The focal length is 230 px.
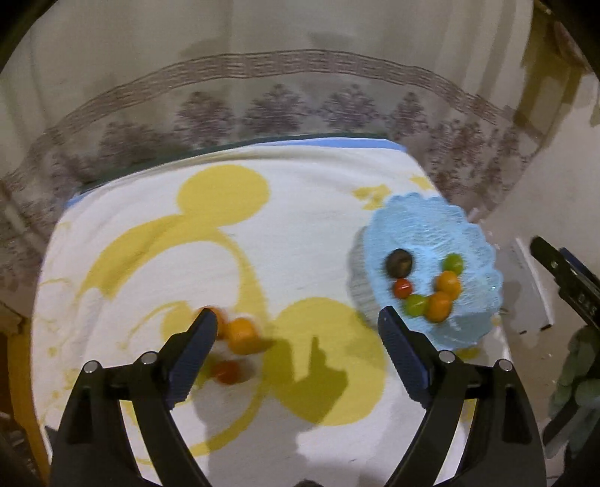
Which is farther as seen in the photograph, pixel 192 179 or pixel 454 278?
pixel 192 179

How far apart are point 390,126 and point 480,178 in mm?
578

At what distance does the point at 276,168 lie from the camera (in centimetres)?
38.0

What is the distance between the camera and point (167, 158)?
411 mm

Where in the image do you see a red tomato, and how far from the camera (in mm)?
[403, 289], 250 mm

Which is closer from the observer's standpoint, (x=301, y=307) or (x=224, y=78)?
(x=301, y=307)

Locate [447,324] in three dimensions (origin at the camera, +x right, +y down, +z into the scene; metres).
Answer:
(0.191, 0.098, 0.236)

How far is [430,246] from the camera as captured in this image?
0.30 meters

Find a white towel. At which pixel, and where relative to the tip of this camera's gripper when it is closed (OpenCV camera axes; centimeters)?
[300,232], offset (0.5, -5.4, 18.2)

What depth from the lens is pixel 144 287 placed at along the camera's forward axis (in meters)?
0.26

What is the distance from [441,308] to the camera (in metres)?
0.23

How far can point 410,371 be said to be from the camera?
7.3 cm

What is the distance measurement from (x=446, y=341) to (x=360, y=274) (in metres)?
0.14

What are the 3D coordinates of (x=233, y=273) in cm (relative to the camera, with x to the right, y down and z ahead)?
(-7.9, 3.3, 28.0)

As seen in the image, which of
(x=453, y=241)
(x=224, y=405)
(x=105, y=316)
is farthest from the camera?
(x=453, y=241)

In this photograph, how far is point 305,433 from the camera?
187mm

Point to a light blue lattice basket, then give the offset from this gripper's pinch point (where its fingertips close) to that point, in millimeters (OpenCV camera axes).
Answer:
(461, 232), offset (250, -57, 153)

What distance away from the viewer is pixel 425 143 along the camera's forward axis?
18.19 inches

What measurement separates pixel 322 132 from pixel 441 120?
28.2 centimetres

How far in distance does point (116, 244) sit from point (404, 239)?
43.5cm

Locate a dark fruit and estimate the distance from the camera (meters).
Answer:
(399, 262), 0.261 meters
